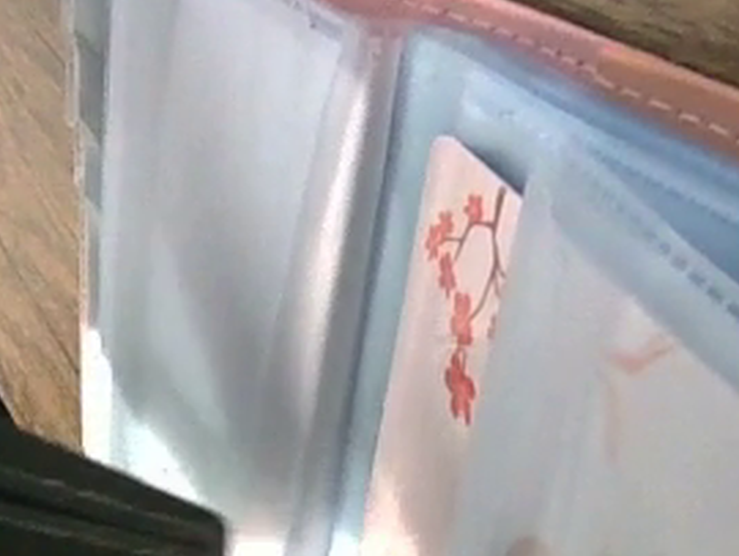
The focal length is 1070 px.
distance between the point at (184,519) and the point at (611,28) (inches):
2.6
est. distance the point at (209,56) to the point at (576,272) (inches):
2.5
the point at (72,527) distance from lens (inches):
4.3
shallower of the point at (411,179) and the point at (209,56):
point at (411,179)
